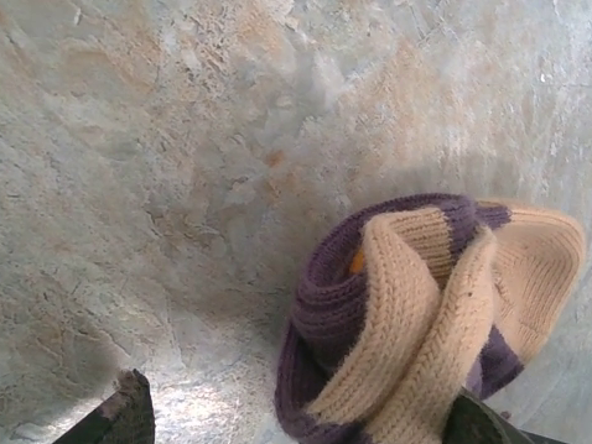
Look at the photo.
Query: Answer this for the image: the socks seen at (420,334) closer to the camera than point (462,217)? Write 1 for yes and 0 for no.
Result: 1
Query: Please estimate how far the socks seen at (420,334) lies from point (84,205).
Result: 70 millimeters
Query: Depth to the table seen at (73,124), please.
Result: 93 millimeters
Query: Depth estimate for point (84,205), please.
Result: 96 millimeters
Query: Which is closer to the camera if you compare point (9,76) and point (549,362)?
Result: point (9,76)
